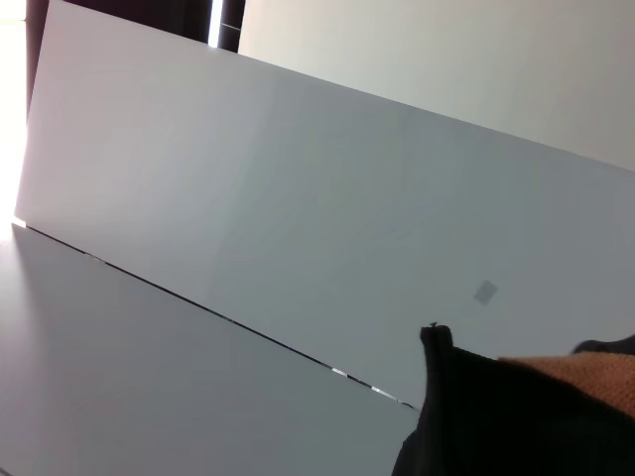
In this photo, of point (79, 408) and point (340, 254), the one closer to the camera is point (79, 408).
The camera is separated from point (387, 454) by 0.770 meters.
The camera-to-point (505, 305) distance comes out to 0.795 meters.
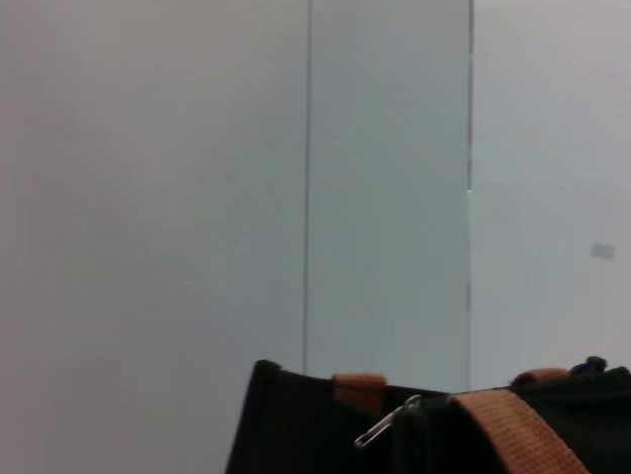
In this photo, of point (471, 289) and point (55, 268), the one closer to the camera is point (55, 268).
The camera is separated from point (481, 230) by 1.008 meters.
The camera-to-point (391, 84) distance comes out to 0.843 meters.
